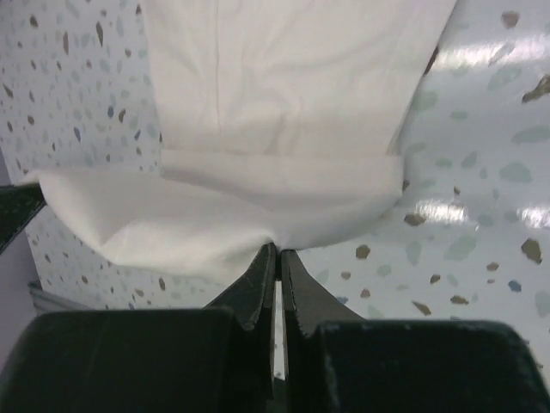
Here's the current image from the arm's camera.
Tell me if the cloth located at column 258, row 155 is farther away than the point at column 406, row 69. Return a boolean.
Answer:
true
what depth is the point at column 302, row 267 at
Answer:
about 11.2 centimetres
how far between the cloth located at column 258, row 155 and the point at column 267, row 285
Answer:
about 24.6 centimetres
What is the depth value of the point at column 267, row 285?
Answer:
about 9.9 centimetres
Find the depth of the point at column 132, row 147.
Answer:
about 42.7 centimetres
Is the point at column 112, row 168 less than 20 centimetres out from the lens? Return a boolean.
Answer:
false
